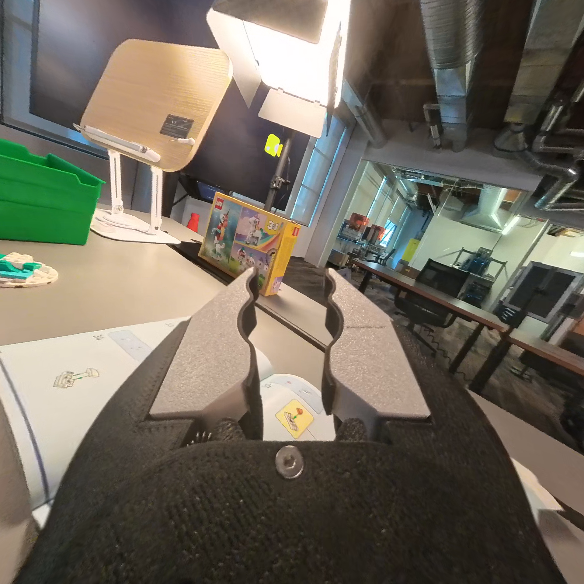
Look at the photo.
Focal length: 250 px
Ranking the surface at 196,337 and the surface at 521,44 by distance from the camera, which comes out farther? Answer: surface at 521,44
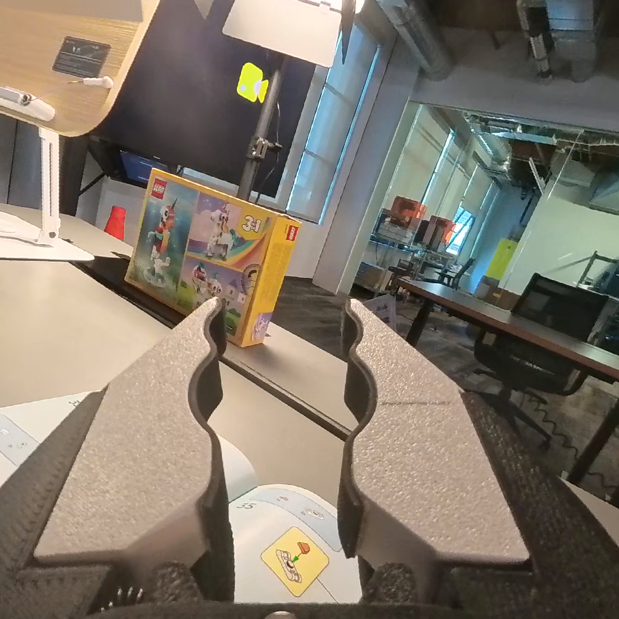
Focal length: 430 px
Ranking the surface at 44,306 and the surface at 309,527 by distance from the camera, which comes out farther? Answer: surface at 44,306
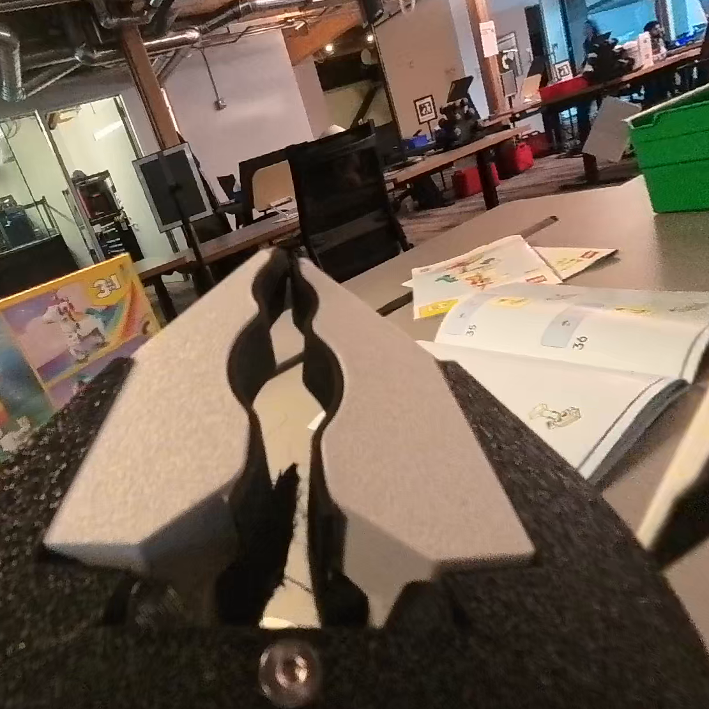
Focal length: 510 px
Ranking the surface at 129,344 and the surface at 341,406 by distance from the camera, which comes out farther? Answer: surface at 129,344
